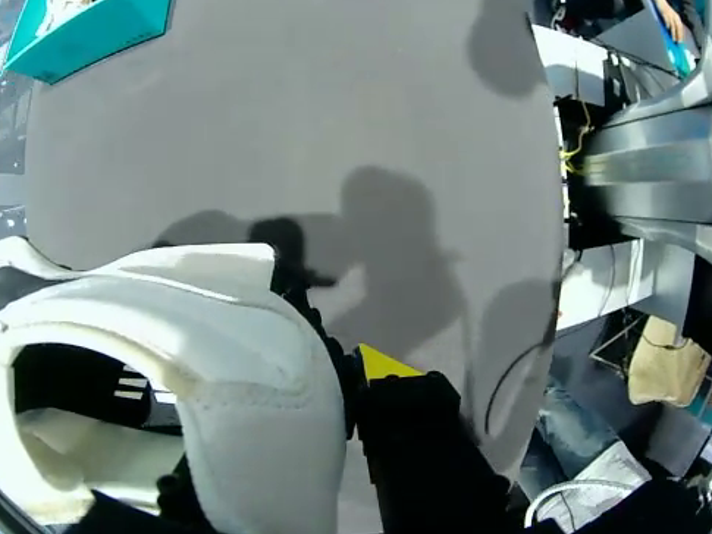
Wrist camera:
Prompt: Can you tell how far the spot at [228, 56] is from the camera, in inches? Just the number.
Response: 13.0

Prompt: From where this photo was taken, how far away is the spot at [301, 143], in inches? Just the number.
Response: 14.4

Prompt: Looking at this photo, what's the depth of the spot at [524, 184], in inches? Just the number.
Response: 15.6

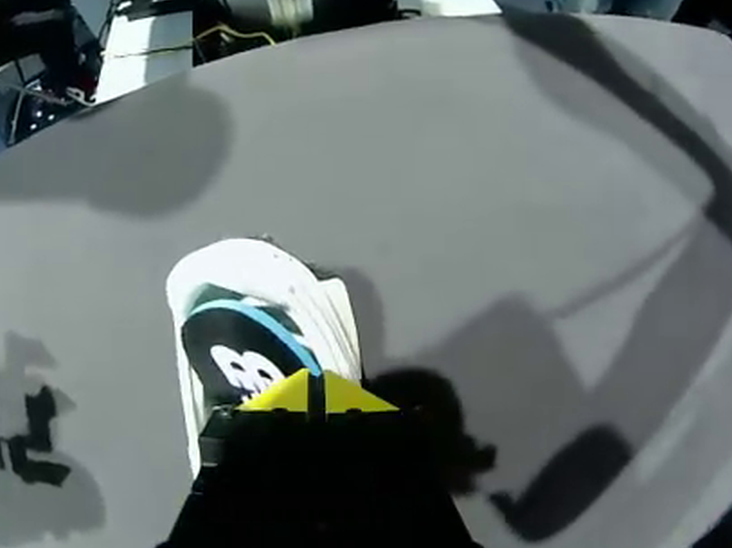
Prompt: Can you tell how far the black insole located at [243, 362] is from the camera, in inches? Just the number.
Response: 5.9

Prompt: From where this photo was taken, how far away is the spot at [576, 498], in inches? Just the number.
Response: 8.7

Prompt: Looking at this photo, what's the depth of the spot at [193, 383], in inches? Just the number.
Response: 6.1

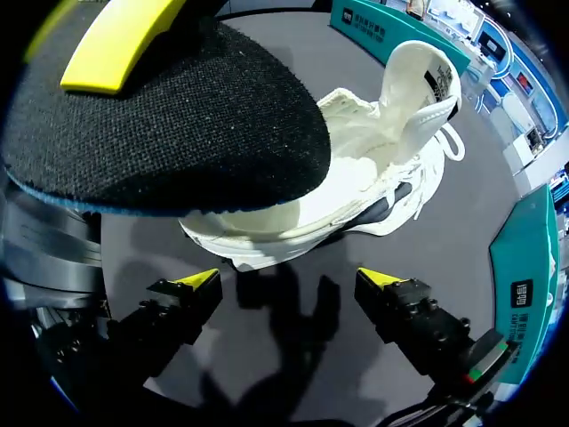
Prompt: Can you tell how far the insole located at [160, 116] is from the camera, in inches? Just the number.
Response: 1.4

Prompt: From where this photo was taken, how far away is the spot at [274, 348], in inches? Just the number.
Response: 5.9

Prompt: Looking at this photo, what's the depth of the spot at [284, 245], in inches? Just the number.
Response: 4.3

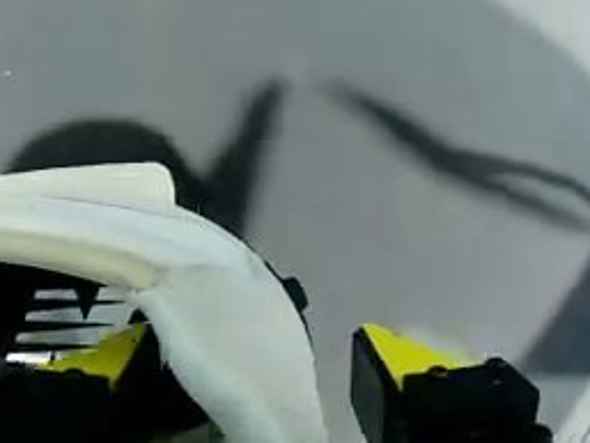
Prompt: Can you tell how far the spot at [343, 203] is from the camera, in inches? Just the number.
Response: 8.0

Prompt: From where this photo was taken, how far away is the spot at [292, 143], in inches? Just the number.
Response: 7.5

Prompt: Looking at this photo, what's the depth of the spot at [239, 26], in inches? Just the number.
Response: 6.9

